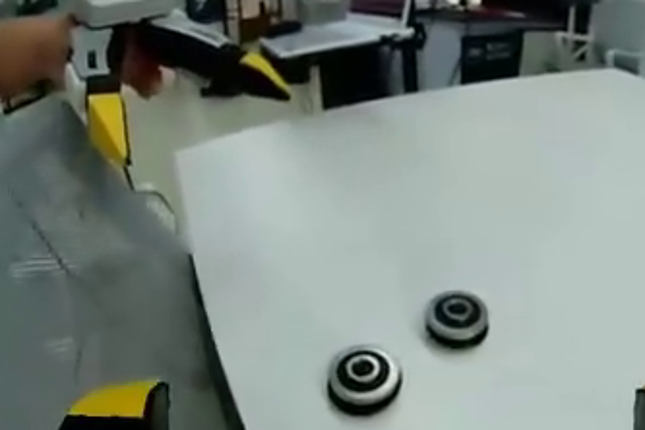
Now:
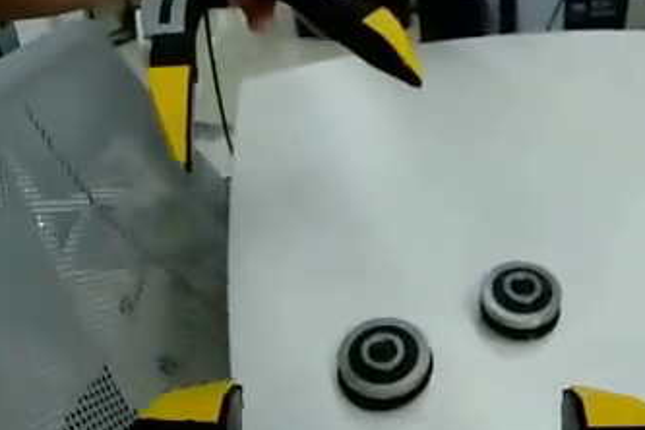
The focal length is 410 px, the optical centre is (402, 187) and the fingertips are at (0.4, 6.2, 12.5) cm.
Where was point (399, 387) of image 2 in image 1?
[379, 393]
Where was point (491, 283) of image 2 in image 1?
[433, 309]
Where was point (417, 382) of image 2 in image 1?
[392, 389]
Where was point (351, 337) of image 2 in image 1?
[337, 360]
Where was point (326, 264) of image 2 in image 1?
[294, 306]
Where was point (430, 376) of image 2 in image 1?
[401, 384]
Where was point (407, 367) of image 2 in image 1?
[383, 378]
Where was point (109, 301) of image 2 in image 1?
[104, 355]
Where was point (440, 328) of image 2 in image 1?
[397, 345]
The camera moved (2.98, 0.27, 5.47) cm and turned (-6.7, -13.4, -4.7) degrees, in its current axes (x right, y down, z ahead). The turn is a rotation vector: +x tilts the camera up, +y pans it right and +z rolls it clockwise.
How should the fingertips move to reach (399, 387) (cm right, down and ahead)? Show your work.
Same point in image 1: (379, 393)
Lens distortion: too large to triangulate
Depth by eye ≈ 15.9 cm
Right of the camera ≈ -0.1 cm
Down from the camera ≈ 8.5 cm
From the fingertips = (right, down, depth) − fingertips = (-0.1, 8.5, 15.9) − (0.4, 6.2, 12.5) = (-0.5, 2.3, 3.4) cm
Would the fingertips close on that exact spot? no
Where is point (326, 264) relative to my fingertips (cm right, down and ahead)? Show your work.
Same point in image 1: (294, 306)
Lens distortion: too large to triangulate
Depth by eye ≈ 24.5 cm
Right of the camera ≈ -4.7 cm
Down from the camera ≈ 4.7 cm
From the fingertips = (right, down, depth) − fingertips = (-4.7, 4.7, 24.5) − (0.4, 6.2, 12.5) = (-5.1, -1.5, 12.0) cm
Would the fingertips close on that exact spot? no
